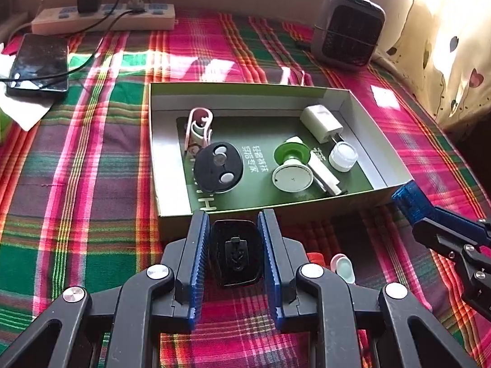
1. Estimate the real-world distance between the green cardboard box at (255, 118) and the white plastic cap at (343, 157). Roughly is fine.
10 cm
